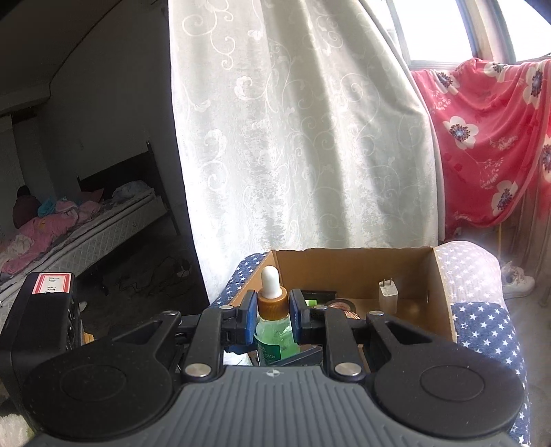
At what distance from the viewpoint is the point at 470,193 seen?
1069 mm

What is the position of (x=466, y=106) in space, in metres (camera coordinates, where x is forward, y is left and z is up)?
(1.019, -1.097, 0.733)

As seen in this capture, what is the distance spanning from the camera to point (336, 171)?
978mm

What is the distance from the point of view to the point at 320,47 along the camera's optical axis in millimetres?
780

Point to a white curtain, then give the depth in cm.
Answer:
[293, 137], 91.7 cm

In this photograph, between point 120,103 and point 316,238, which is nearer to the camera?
point 316,238

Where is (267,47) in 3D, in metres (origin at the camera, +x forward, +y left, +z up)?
(0.576, 0.017, 0.518)

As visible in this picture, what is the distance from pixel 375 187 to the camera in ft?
3.545

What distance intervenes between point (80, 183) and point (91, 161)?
484mm

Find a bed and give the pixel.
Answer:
[89, 223]

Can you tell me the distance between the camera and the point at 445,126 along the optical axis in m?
1.109

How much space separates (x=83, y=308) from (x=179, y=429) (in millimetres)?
2087

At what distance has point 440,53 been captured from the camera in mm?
1188

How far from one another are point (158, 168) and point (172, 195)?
0.976 ft

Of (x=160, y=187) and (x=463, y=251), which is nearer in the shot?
(x=463, y=251)

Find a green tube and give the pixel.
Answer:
[311, 303]

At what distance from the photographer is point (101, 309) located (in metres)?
1.473

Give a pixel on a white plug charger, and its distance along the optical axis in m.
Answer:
(388, 296), 0.394 m

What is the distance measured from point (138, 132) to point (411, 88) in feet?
7.580

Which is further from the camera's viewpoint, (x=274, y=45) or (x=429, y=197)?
(x=429, y=197)

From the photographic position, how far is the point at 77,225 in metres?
1.688

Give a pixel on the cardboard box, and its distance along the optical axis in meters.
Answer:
(442, 309), 0.277 meters
